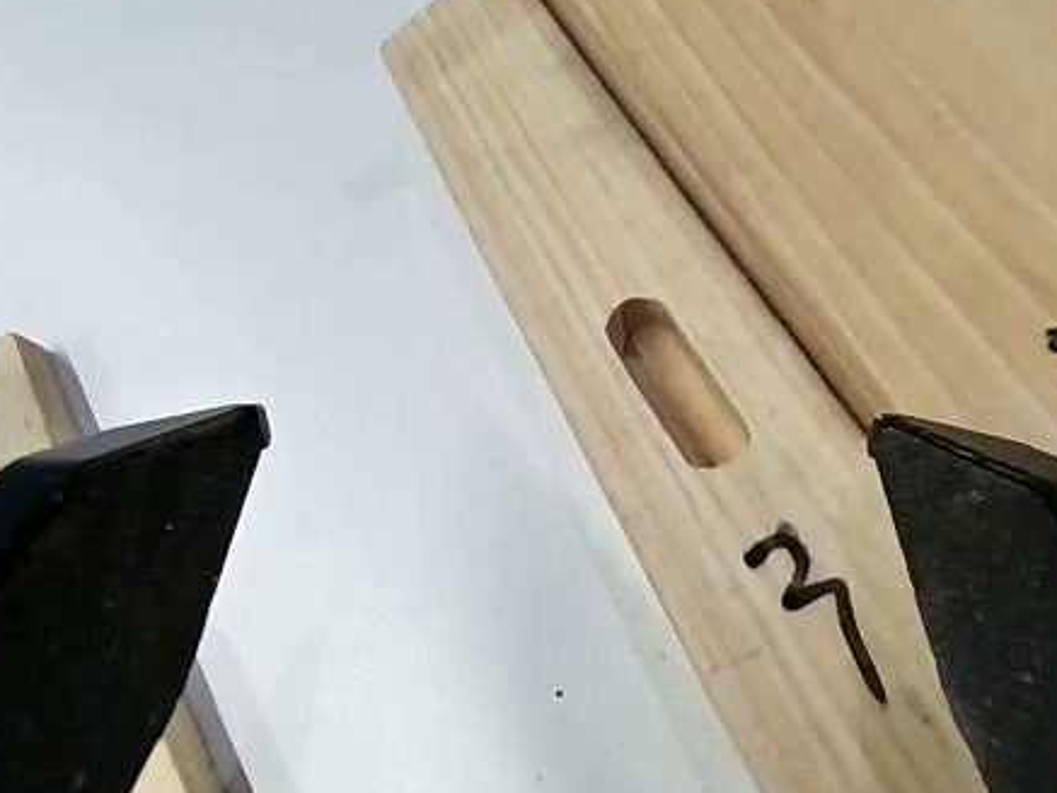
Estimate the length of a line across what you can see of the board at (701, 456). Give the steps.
Actual size ≈ 4.0 cm
Opposite edges: (613, 502), (828, 392)
Size in the image = sqrt((828 - 613)^2 + (502 - 392)^2) = 242 px
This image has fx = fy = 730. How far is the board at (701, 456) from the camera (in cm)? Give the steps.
Depth = focal length * actual size / size in the image = 730 * 4.0 / 242 = 12.1 cm
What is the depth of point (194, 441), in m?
0.082
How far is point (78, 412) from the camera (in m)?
0.161
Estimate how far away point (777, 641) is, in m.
0.106
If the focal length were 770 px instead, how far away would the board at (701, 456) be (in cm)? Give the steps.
Depth = focal length * actual size / size in the image = 770 * 4.0 / 242 = 12.7 cm
